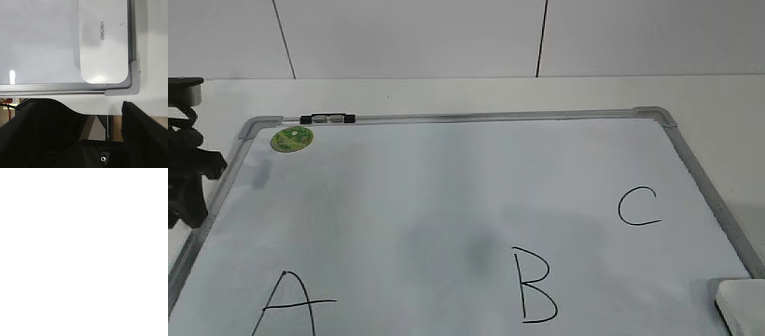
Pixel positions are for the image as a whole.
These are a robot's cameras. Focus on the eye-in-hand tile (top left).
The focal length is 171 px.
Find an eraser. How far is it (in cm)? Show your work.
Pixel: (104, 45)
Edges: (79, 42), (127, 41)
Apparent size = √((127 - 79)² + (42 - 41)²) = 48 px
Actual size ≈ 6.1 cm
Distance from the camera = focal length × actual size / apparent size = 171 × 6.1 / 48 = 21.7 cm
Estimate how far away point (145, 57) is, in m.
0.249
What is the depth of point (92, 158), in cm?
26.8
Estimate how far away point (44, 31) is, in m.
0.266
